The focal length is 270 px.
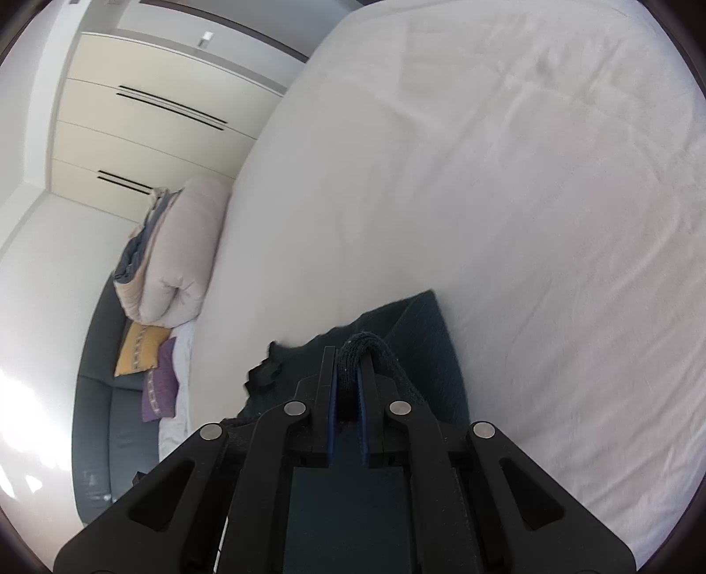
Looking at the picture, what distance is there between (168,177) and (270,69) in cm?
125.7

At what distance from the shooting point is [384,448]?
6.6cm

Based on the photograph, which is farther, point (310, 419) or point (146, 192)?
point (146, 192)

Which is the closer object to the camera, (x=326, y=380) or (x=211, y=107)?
(x=326, y=380)

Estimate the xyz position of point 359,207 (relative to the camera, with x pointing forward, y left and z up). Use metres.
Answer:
(0.271, -0.013, 0.080)

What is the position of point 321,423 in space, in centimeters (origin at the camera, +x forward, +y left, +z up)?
(7.5, 0.7, -4.0)

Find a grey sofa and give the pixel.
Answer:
(95, 398)

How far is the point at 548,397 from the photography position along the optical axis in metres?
0.104

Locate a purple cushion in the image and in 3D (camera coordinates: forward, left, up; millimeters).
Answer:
(161, 384), at (1061, 900, -477)

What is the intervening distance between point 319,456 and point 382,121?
1.072 feet

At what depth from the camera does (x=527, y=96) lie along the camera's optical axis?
13.3 cm

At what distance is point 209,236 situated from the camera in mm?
1087

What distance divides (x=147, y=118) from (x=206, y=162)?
27.46 inches

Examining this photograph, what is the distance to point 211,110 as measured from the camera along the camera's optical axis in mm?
1597

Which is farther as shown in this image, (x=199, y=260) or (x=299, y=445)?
(x=199, y=260)

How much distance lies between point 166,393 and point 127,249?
2.301ft

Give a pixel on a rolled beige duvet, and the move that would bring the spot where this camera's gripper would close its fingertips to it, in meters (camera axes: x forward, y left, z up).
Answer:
(177, 256), offset (0.825, 0.681, 0.158)

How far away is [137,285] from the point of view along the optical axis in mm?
971

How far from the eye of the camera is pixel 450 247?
17.7 centimetres

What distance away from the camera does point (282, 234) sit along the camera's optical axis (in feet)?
1.391

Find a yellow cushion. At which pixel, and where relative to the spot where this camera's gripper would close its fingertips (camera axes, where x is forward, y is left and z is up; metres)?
[141,349], offset (1.030, 1.105, -0.301)
